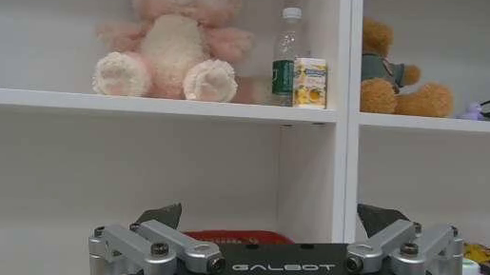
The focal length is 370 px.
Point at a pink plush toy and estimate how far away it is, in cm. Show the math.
Position in the image: (177, 55)
Edge pixels: (105, 24), (250, 33)
Size in pixels = √((250 − 105)² + (33 − 24)²) = 145 px
Real size ≈ 23.3 cm
Depth = focal length × real size ÷ size in pixels = 370 × 23.3 ÷ 145 = 59.5 cm
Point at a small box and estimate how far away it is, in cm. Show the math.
Position in the image: (310, 69)
Edge pixels: (293, 83), (325, 83)
Size in pixels = 325 − 293 = 32 px
Real size ≈ 4.9 cm
Depth = focal length × real size ÷ size in pixels = 370 × 4.9 ÷ 32 = 56.7 cm
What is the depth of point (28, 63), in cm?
64.7
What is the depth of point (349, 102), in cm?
54.8
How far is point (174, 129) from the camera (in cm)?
71.1
